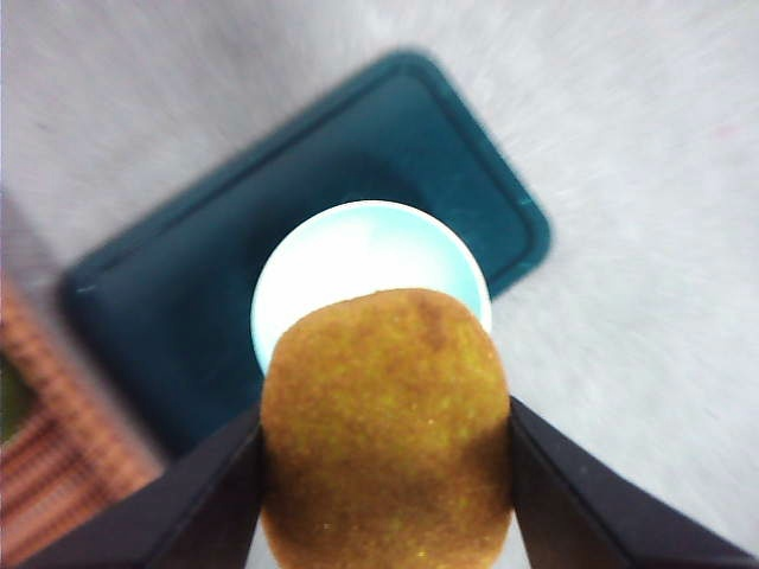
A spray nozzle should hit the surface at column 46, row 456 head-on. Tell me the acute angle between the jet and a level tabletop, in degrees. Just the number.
85
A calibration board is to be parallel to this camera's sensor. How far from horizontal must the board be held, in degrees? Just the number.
5
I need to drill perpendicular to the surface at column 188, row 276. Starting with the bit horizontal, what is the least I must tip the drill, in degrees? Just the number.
86
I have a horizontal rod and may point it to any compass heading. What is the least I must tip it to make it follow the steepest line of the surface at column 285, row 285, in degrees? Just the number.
56
